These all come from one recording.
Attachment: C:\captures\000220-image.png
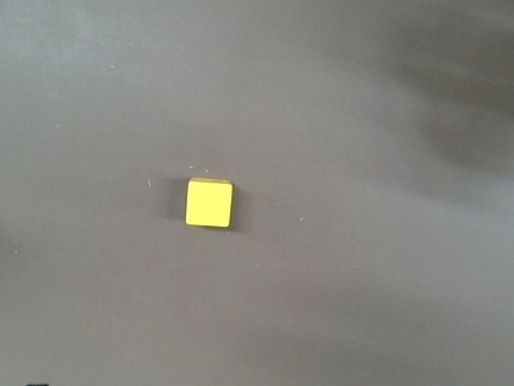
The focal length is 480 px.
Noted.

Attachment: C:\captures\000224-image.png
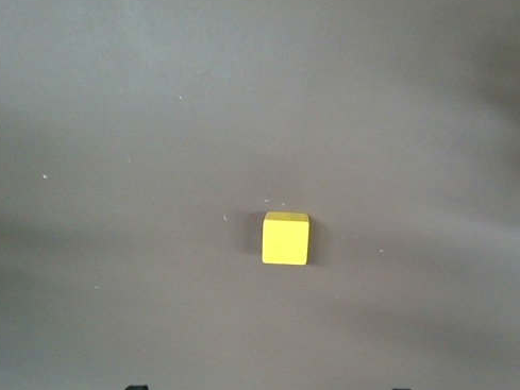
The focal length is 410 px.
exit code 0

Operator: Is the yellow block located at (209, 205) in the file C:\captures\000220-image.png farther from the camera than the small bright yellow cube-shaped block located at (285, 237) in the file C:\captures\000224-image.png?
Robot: Yes
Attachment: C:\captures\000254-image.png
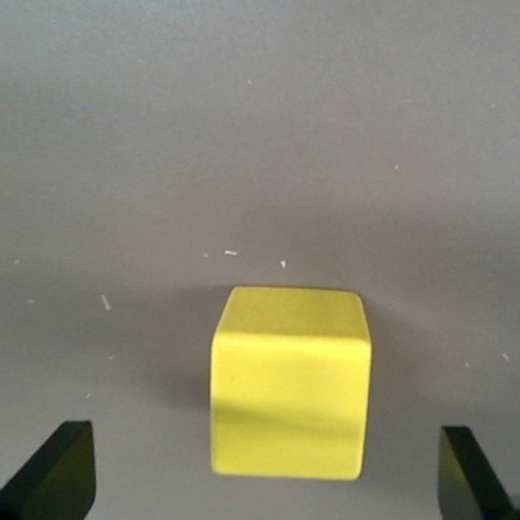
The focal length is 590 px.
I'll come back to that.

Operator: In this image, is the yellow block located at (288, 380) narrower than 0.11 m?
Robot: Yes
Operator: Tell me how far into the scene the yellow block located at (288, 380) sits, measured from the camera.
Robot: 0.18 m
